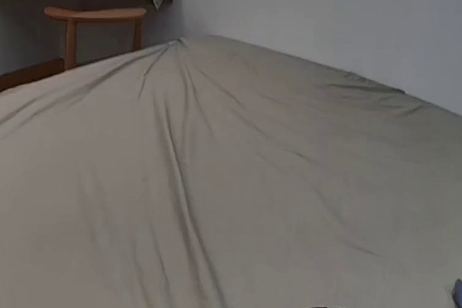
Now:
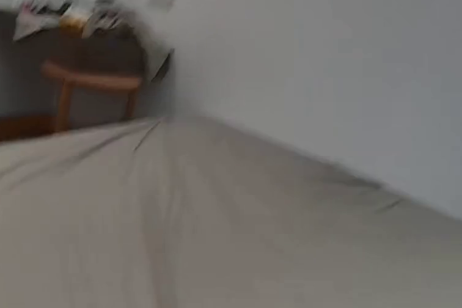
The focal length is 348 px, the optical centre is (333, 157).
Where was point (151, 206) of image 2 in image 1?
[165, 125]
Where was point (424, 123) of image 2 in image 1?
[443, 26]
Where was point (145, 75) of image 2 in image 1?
[150, 4]
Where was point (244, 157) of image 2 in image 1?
[259, 72]
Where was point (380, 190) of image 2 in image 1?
[401, 97]
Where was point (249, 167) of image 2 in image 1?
[264, 80]
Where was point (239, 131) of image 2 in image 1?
[253, 48]
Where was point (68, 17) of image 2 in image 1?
out of view
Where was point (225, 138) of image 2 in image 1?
[238, 55]
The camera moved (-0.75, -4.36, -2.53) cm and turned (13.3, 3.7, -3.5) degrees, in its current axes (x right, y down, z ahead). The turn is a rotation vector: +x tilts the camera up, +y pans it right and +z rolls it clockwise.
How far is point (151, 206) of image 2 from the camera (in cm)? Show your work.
Match in image 1: (165, 125)
Lens distortion: too large to triangulate
Depth by eye: about 71.5 cm
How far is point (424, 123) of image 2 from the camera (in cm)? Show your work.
Match in image 1: (443, 26)
Lens distortion: too large to triangulate
Depth by eye: about 149.5 cm
